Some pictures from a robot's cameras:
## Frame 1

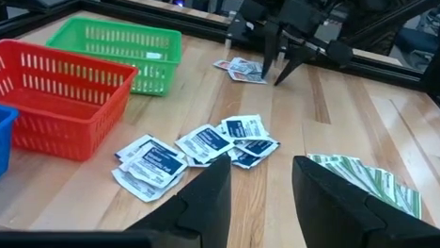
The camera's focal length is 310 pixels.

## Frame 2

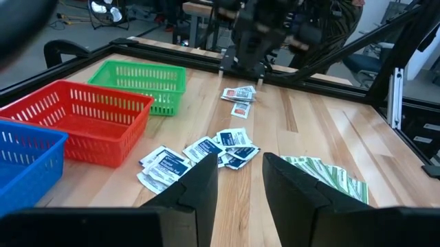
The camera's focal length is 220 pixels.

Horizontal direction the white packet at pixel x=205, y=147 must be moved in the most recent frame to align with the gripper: right.
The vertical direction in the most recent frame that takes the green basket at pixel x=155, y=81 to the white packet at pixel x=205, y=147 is down.
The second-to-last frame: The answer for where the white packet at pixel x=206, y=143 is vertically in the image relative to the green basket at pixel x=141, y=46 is down.
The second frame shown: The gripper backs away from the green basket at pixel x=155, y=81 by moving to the right.
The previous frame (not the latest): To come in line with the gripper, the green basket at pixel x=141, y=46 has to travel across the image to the right.
